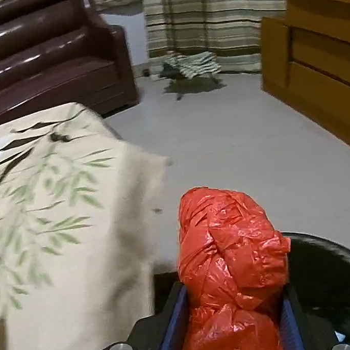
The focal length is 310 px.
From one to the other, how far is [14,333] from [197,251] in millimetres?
142

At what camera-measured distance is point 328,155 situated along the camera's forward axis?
124.8cm

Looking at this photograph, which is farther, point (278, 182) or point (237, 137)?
point (237, 137)

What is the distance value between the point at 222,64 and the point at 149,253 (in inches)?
83.78

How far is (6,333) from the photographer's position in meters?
0.165

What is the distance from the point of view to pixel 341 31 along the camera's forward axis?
1.042m

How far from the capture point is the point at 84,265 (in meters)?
0.200

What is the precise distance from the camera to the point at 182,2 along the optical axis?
191.2cm

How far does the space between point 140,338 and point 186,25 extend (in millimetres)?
2200

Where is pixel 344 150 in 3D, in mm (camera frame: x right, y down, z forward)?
(742, -125, 1256)

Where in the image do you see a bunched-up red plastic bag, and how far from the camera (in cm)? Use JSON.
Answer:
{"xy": [231, 288], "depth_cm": 10.0}

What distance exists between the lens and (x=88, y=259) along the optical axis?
0.205 metres

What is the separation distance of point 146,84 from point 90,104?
0.632 meters

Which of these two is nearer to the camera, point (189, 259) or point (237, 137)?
point (189, 259)

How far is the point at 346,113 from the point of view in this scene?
1212 millimetres

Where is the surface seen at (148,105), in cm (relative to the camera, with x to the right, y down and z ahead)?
(-18.0, -44.7, 199.3)

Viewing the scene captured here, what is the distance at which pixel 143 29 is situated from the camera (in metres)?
2.317

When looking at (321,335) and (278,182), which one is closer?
(321,335)
